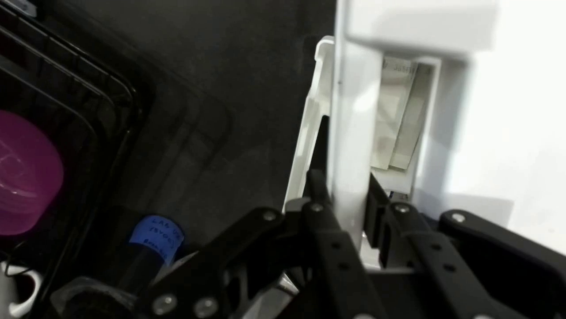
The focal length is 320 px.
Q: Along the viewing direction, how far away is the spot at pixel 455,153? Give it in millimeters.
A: About 124 millimeters.
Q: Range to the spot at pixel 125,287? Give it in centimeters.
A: About 31.4 centimeters.
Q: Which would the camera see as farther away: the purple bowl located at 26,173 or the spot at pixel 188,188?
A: The spot at pixel 188,188.
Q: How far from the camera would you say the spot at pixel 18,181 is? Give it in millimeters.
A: About 298 millimeters.
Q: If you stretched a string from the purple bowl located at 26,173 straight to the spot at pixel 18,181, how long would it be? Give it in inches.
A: About 1.2 inches.
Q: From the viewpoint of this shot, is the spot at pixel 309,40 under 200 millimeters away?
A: No.
